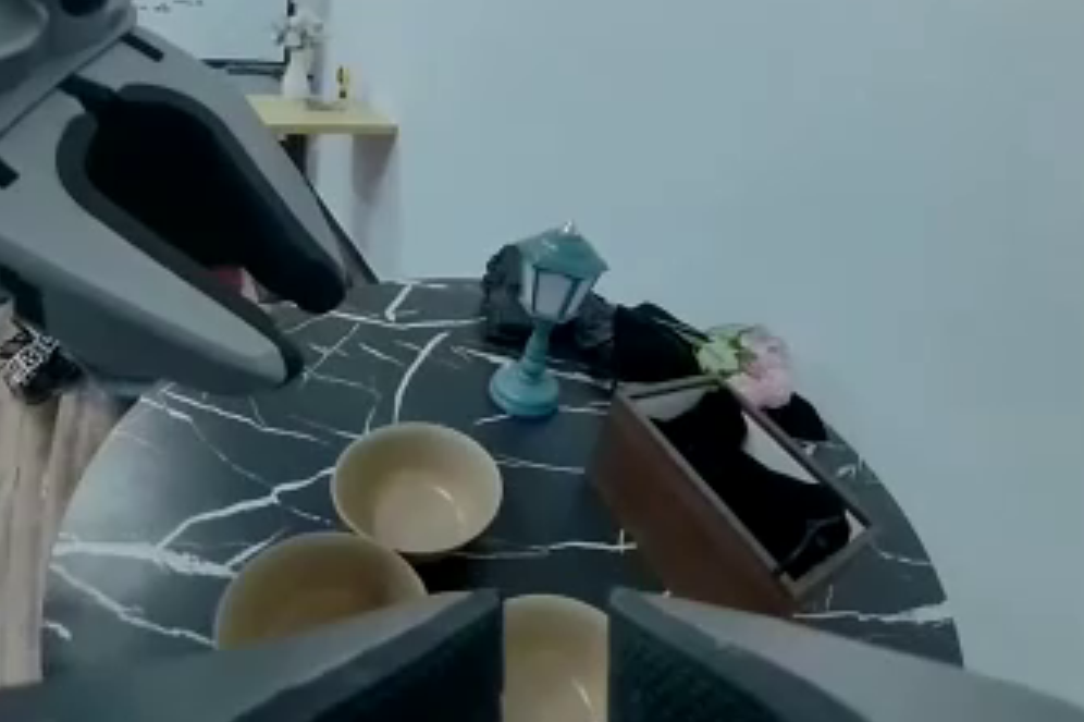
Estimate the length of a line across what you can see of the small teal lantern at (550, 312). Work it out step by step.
Actual size ≈ 19.0 cm
Edge pixels: (528, 416), (570, 224)
Apparent size = √((570 - 528)² + (416 - 224)²) = 197 px
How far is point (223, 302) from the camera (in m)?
0.112
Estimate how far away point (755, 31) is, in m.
0.585
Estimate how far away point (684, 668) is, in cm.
7.8
